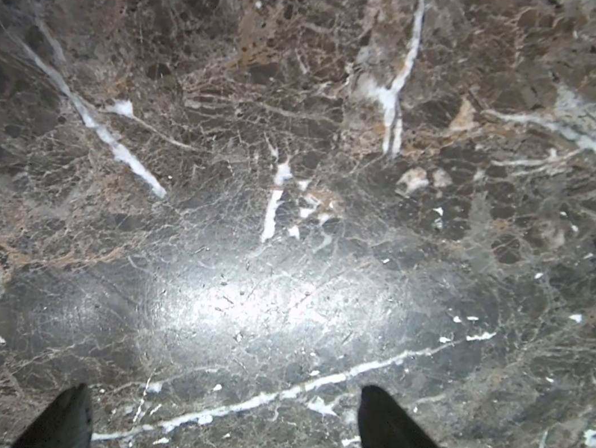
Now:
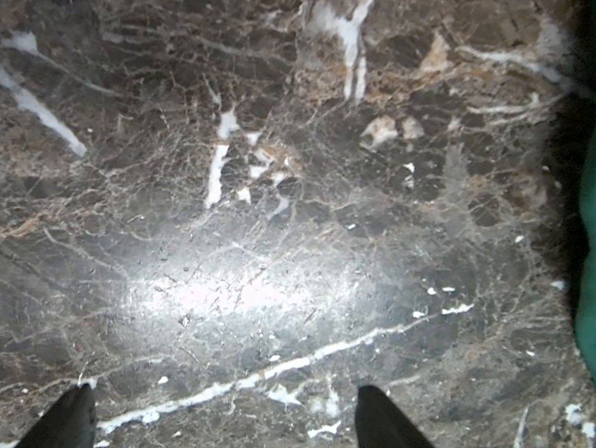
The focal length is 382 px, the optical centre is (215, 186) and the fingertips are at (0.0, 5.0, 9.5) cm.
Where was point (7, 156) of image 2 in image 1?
[103, 197]
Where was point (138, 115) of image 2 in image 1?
[209, 165]
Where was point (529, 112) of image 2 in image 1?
[548, 165]
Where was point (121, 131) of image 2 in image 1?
[195, 178]
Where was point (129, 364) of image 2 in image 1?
[189, 372]
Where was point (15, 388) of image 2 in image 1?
[94, 388]
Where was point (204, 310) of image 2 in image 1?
[256, 328]
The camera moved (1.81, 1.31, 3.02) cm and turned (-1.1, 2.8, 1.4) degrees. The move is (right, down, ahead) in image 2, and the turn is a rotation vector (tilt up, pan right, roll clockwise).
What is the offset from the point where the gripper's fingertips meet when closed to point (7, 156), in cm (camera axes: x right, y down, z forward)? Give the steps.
Match in image 1: (103, 197)
Lens distortion: small
Without the rotation = (103, 197) rotated by (1.1, -2.8, -1.4) degrees = (83, 193)
Shift in x = 83 - 7 = 76 px
Pixels from centre = 83 - 215 = -132 px
Depth = (focal length * move right - pixels from centre * move ahead) / shift = (382 * 1.81 - (-132) * 3.02) / 76 = (691.42 - (-398.64)) / 76 = 1090.06 / 76 = 14.3 cm
Right of the camera = (x - centre x) * depth / focal length = (7 - 215) * 14.3 / 382 = -7.8 cm
Down from the camera = (y - centre y) * depth / focal length = (156 - 186) * 14.3 / 382 = -1.1 cm
From the fingertips = (right, down, depth) - fingertips = (-7.8, -1.1, 14.3) - (0.0, 5.0, 9.5) = (-7.8, -6.1, 4.8) cm
Between the fingers? no
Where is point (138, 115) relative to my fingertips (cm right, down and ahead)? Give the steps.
Match in image 1: (209, 165)
Lens distortion: small
Without the rotation = (209, 165) rotated by (1.1, -2.8, -1.4) degrees = (190, 158)
Shift in x = 190 - 138 = 52 px
Pixels from centre = 190 - 215 = -25 px
Depth = (focal length * move right - pixels from centre * move ahead) / shift = (382 * 1.81 - (-25) * 3.02) / 52 = (691.42 - (-75.5)) / 52 = 766.92 / 52 = 14.7 cm
Right of the camera = (x - centre x) * depth / focal length = (138 - 215) * 14.7 / 382 = -3.0 cm
Down from the camera = (y - centre y) * depth / focal length = (115 - 186) * 14.7 / 382 = -2.7 cm
From the fingertips = (right, down, depth) - fingertips = (-3.0, -2.7, 14.7) - (0.0, 5.0, 9.5) = (-3.0, -7.7, 5.2) cm
Between the fingers? no
